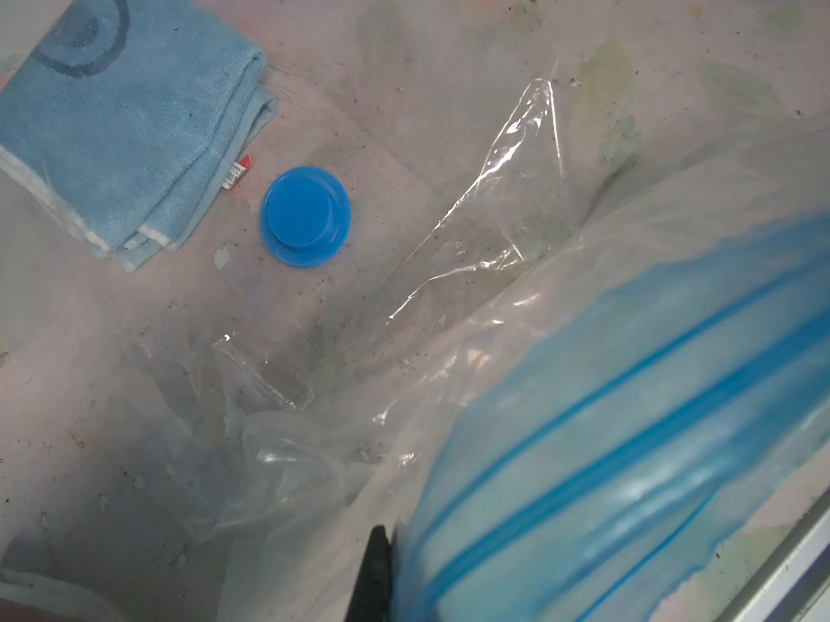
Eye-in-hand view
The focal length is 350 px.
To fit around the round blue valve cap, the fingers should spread 1.9 in.
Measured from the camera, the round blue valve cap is 7.3 in away.
